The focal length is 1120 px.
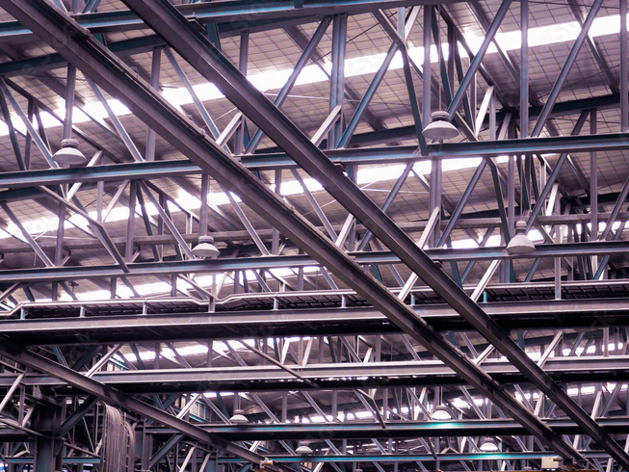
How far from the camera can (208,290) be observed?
27.6 m

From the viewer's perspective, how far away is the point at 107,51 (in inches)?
548

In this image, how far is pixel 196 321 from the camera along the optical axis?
1010 inches

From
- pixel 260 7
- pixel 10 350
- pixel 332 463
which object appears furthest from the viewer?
pixel 332 463

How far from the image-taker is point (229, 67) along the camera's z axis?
14.1 metres

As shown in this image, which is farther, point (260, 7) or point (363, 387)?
point (363, 387)

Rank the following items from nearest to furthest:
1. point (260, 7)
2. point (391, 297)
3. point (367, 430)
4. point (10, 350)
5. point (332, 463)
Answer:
point (260, 7)
point (391, 297)
point (10, 350)
point (367, 430)
point (332, 463)

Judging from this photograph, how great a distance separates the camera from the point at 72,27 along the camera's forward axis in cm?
1325

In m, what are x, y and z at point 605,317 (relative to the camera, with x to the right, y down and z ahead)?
(6.14, 1.72, 23.91)

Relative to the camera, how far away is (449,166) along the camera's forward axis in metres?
25.3

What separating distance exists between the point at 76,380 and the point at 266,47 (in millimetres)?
13462

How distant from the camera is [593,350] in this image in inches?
1559

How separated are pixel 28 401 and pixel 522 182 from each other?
60.1 feet

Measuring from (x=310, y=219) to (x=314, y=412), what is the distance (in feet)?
71.7

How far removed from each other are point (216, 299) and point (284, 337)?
2.27m

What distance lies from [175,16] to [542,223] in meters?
12.1

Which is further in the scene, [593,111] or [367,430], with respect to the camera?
[367,430]

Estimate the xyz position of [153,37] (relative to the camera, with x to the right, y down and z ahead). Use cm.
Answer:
(-278, -344, 1934)

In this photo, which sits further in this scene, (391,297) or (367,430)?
(367,430)

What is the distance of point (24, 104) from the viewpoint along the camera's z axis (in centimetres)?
2248

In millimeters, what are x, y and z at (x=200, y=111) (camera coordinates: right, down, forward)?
(-1672, -1835, 16485)

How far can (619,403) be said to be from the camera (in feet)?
169

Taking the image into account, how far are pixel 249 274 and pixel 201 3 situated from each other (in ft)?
55.7
